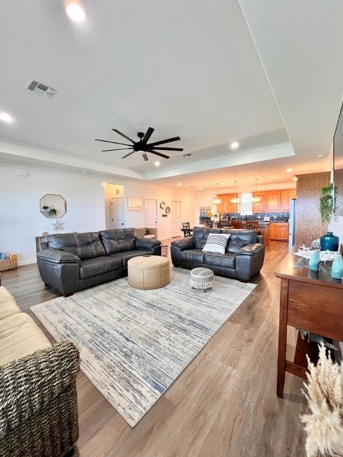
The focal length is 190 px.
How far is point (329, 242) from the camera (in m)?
1.922
